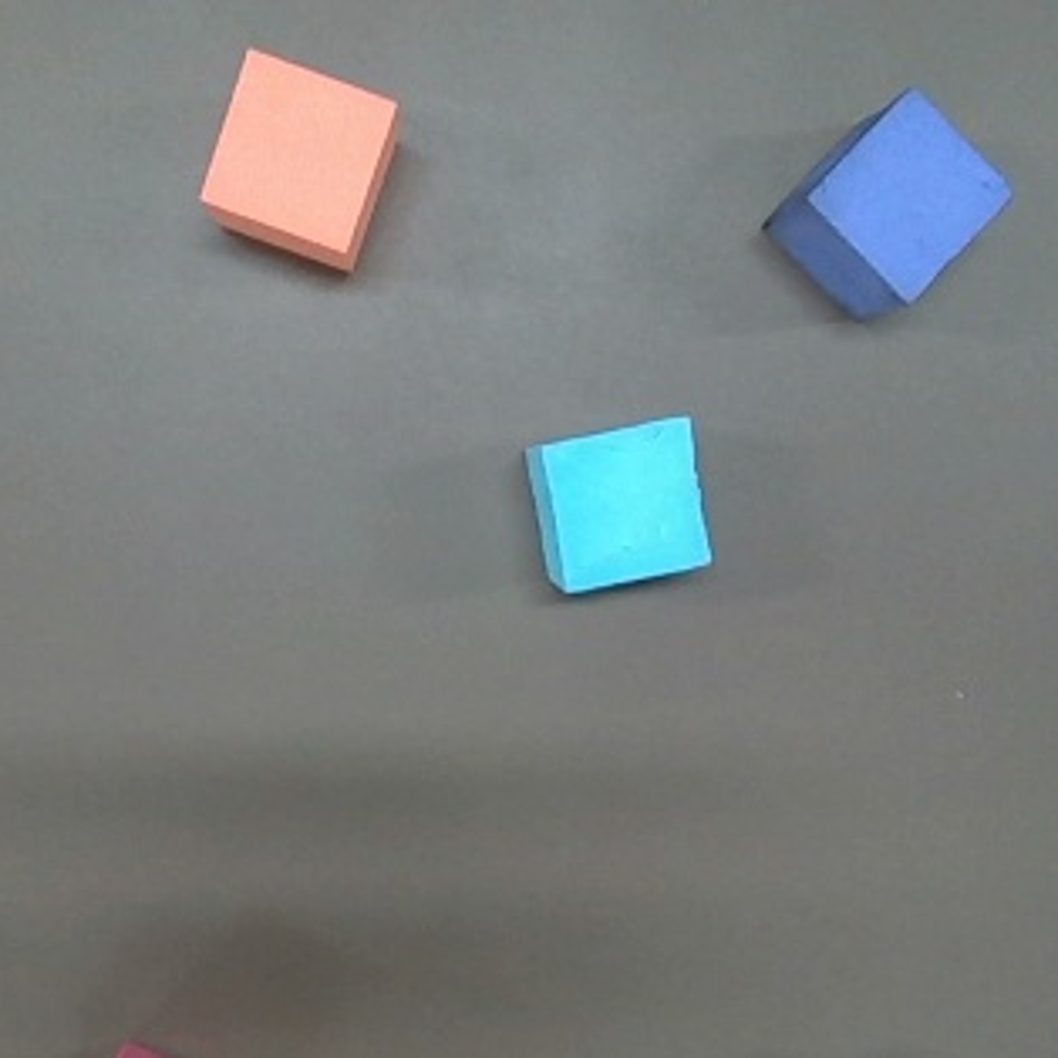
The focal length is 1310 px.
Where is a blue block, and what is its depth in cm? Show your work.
Position in the image: (614, 493)
Edges: (541, 522), (699, 490)
Apparent span = √((699 - 541)² + (522 - 490)²) = 161 px
Physical span ≈ 6.4 cm
Distance from the camera = focal length × physical span / apparent span = 1310 × 6.4 / 161 = 52.1 cm
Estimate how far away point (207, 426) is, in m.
0.569
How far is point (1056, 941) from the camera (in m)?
0.610
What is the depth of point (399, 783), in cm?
59.4
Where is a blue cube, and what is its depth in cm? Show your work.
Position in the image: (901, 200)
Edges: (833, 150), (947, 265)
Apparent span = √((947 - 833)² + (265 - 150)²) = 162 px
Physical span ≈ 6.3 cm
Distance from the camera = focal length × physical span / apparent span = 1310 × 6.3 / 162 = 50.9 cm
